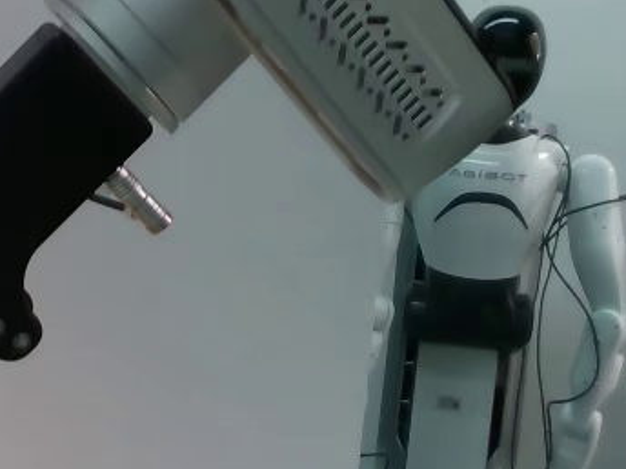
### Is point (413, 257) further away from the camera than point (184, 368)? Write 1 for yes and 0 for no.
1

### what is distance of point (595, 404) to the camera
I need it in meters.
around 2.23 m

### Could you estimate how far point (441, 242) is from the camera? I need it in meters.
around 2.32 m

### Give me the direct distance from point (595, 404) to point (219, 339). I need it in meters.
around 1.61 m

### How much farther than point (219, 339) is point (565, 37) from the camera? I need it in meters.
around 2.04 m

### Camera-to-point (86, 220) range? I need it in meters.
around 0.76 m

